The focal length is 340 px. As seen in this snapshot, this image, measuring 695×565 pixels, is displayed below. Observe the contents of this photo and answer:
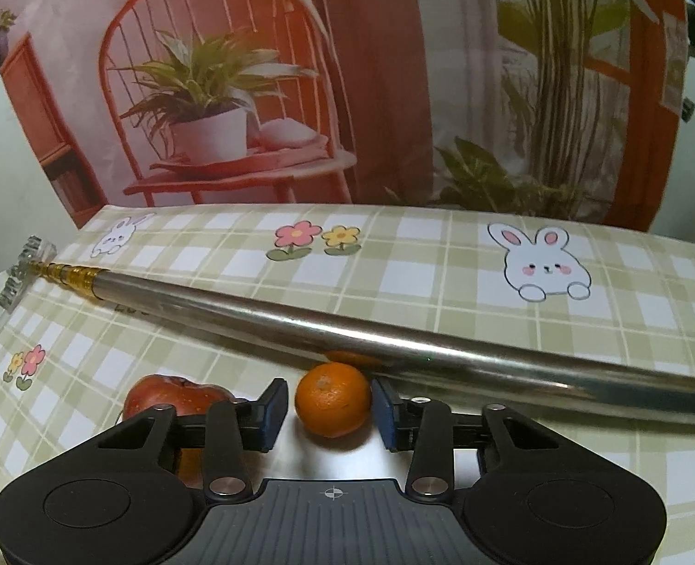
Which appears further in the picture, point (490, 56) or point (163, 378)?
point (490, 56)

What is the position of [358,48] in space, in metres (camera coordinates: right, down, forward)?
(0.017, -0.292, 0.358)

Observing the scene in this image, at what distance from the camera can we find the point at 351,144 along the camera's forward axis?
1.527 ft

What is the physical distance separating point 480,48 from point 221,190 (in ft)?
1.51

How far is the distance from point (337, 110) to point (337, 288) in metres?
0.30

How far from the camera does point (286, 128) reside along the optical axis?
1.512 ft

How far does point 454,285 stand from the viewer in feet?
0.74

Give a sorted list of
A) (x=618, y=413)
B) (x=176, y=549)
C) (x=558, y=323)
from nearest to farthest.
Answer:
(x=176, y=549) < (x=618, y=413) < (x=558, y=323)

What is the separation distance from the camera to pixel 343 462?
15.5 cm

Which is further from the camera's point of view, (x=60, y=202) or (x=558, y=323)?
(x=60, y=202)

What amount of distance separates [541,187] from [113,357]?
21.27 inches

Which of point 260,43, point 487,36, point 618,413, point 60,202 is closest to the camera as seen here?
point 618,413

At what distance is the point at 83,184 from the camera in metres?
0.57

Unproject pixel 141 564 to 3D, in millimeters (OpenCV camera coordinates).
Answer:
(-30, 41, 30)

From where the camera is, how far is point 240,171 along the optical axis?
1.717ft

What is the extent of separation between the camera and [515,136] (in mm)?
392

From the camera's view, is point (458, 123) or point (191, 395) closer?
point (191, 395)

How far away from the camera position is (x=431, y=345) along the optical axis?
16.3 cm

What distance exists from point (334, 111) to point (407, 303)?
1.079 ft

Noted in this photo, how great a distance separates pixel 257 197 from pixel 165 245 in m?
0.25

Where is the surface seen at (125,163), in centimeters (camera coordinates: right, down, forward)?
(-42.1, -23.7, 53.7)

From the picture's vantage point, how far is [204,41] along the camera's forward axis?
1.188 feet

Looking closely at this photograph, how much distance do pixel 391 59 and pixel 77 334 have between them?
1.510 feet
